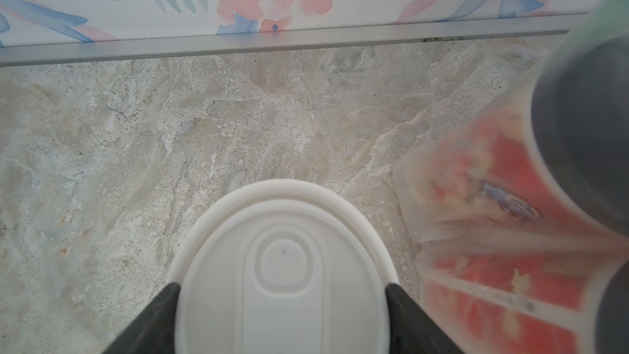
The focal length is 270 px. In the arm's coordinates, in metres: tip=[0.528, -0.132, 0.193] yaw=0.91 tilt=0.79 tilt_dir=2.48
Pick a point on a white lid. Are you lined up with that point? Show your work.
White lid: pixel (282, 250)
Spot straight below the gripper: (287, 293)
Gap right in the picture ~ -0.002 m
Gap up in the picture ~ 0.014 m
Picture right, in the arm's axes = (cos(yaw), sin(yaw)) = (cos(0.91), sin(0.91)) = (0.614, 0.790)
Picture up, in the arm's axes = (-sin(yaw), cos(yaw)) = (-0.790, 0.614)
Move = gap right * picture right + gap up * picture up = -0.002 * (0.614, 0.790) + 0.014 * (-0.790, 0.614) = (-0.012, 0.007) m
Target = tip + move = (0.528, -0.132) + (-0.012, 0.007) = (0.516, -0.125) m
Length of the move = sqrt((-0.012)**2 + 0.007**2) = 0.014 m
Lined up (within 0.02 m)? 0.014 < 0.02, so yes
